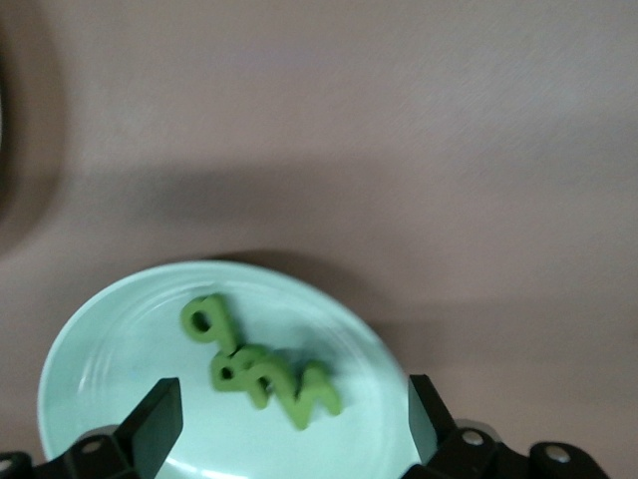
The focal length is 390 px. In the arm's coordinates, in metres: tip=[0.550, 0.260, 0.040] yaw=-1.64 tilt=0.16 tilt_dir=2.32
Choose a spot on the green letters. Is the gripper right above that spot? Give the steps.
Green letters: at (260, 371)
Going straight down, the gripper lands at: (307, 339)
Offset right in the picture ≈ -0.023 m
Offset up in the picture ≈ -0.015 m
Picture right, in the arm's axes = (cos(yaw), sin(yaw)) = (cos(-1.64), sin(-1.64)) = (-0.069, -0.998)
Picture up, in the arm's axes = (-sin(yaw), cos(yaw)) = (0.998, -0.069)
Move = offset right × picture right + offset up × picture up = -0.023 × (-0.069, -0.998) + (-0.015) × (0.998, -0.069) = (-0.013, 0.024) m
Target = tip + move = (0.550, 0.260) + (-0.013, 0.024) = (0.537, 0.284) m
Length of the move = √((-0.013)² + 0.024²) = 0.027 m
Lined up (within 0.02 m)? 0.027 ≥ 0.02, so no
